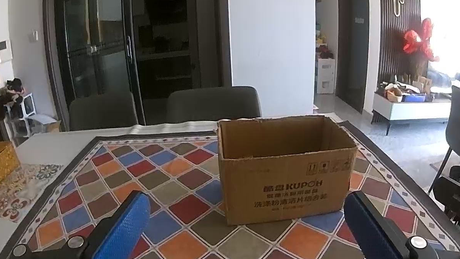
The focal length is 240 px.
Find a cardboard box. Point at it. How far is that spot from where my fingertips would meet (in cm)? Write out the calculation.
Where the fingertips would meet: at (246, 187), depth ≈ 13.1 cm
Cardboard box: at (284, 168), depth ≈ 36.0 cm
Forward = object depth - fingertip depth = 36.0 - 13.1 = 22.9 cm
Right of the fingertips ≈ 5.9 cm
Down from the fingertips ≈ 3.2 cm
Straight-line distance = sqrt(forward^2 + right^2 + down^2) = sqrt(22.9^2 + 5.9^2 + 3.2^2) = 23.9 cm
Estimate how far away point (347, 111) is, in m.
3.036
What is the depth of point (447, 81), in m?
2.405
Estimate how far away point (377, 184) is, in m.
0.490
